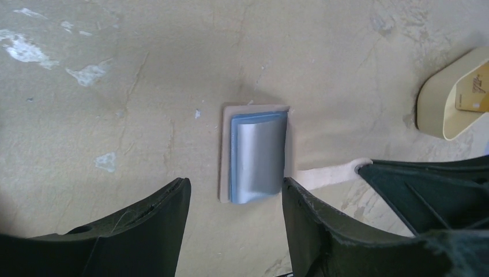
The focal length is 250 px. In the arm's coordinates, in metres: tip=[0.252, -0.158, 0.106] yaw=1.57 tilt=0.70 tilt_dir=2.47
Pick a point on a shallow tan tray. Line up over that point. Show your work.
Shallow tan tray: pixel (440, 127)
Going straight down, the gripper lands at: (190, 140)
Gap right in the picture ≈ 0.358 m
Gap up in the picture ≈ -0.019 m, ignoring height (the point only appears above the landing spot because of the viewpoint)
Picture right, in the arm's axes = (cos(yaw), sin(yaw)) = (cos(1.57), sin(1.57)) = (0.001, 1.000)
Picture up, in the arm's axes = (-sin(yaw), cos(yaw)) = (-1.000, 0.001)
Move = gap right × picture right + gap up × picture up = 0.358 × (0.001, 1.000) + (-0.019) × (-1.000, 0.001) = (0.019, 0.358) m
New position = tip + move = (0.252, -0.158) + (0.019, 0.358) = (0.271, 0.200) m
Length of the move = √(0.019² + 0.358²) = 0.359 m
Lined up before moving (within 0.02 m)? 0.359 ≥ 0.02, so no
